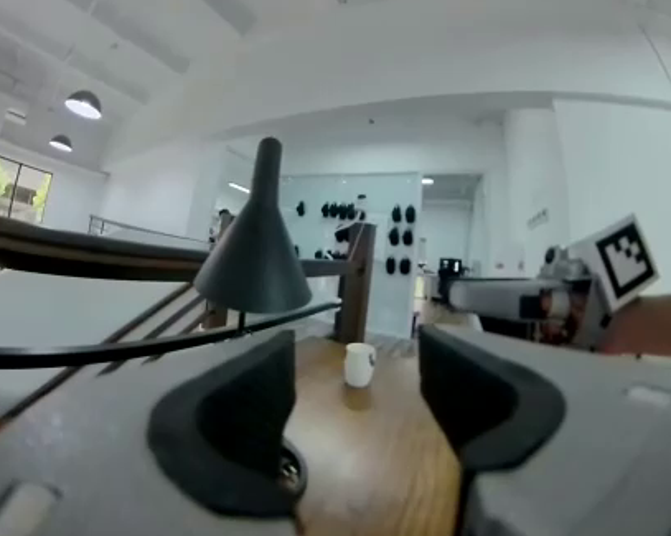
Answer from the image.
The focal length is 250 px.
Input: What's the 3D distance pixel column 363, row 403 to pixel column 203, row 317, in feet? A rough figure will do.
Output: 7 ft
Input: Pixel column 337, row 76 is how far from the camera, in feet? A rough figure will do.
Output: It's 6 ft away.
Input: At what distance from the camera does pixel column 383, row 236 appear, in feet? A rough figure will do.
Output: Approximately 13 ft.
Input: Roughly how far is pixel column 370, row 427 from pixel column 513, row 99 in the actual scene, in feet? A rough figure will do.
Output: About 6 ft.
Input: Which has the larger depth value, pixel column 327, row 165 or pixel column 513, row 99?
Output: Pixel column 327, row 165 is the farther one.
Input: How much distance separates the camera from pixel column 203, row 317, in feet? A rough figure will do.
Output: I'd estimate 8 ft.
